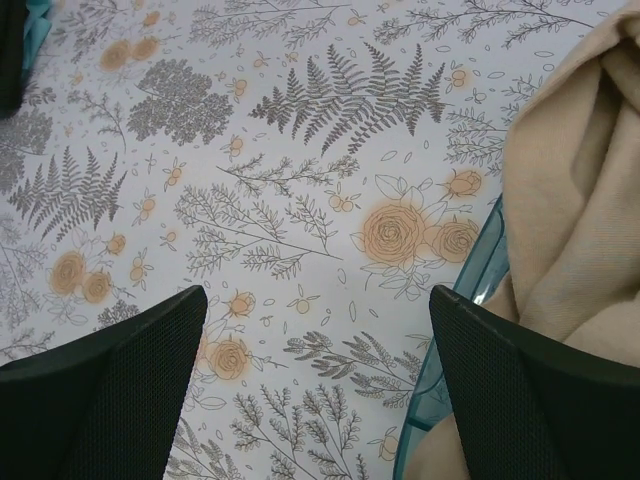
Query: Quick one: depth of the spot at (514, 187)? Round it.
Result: around 14 cm
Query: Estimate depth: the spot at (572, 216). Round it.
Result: around 13 cm
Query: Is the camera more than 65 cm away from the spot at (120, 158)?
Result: no
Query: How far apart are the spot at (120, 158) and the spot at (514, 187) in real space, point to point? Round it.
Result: around 35 cm
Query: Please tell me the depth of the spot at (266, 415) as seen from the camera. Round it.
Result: around 25 cm
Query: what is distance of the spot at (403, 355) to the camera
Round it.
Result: around 24 cm
